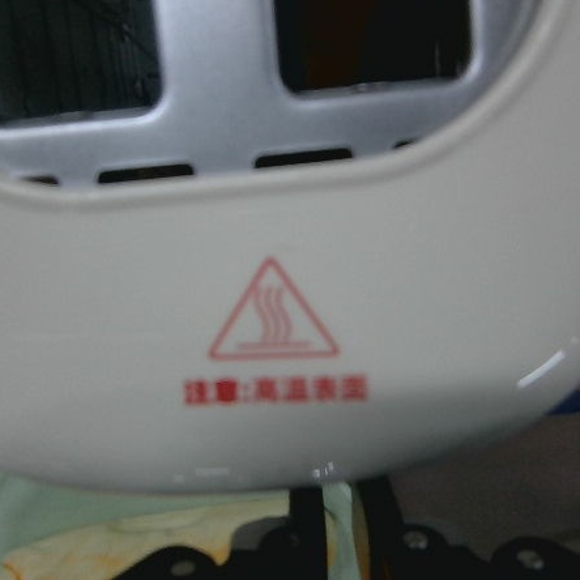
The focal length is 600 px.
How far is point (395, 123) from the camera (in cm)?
8.3
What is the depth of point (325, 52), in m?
0.10
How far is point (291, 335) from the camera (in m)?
0.08
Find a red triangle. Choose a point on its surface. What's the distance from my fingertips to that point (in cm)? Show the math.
Where the fingertips would meet: at (338, 496), depth ≈ 16.0 cm
Red triangle: at (273, 324), depth ≈ 8.3 cm
Forward = object depth − fingertip depth = 8.3 − 16.0 = -7.7 cm
Right of the fingertips ≈ -1.4 cm
Down from the fingertips ≈ -5.2 cm
Straight-line distance = √(forward² + right² + down²) = √((-7.7)² + (-1.4)² + (-5.2)²) = 9.4 cm
